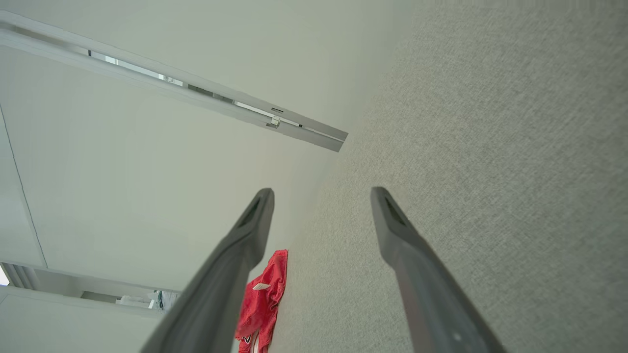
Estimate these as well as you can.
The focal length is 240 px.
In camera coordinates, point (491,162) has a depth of 16.1 cm.
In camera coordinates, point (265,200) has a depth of 10.1 cm.
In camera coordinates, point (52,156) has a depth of 75.6 cm.
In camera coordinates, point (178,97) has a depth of 68.2 cm.
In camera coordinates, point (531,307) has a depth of 12.2 cm.
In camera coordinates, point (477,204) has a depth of 16.3 cm.
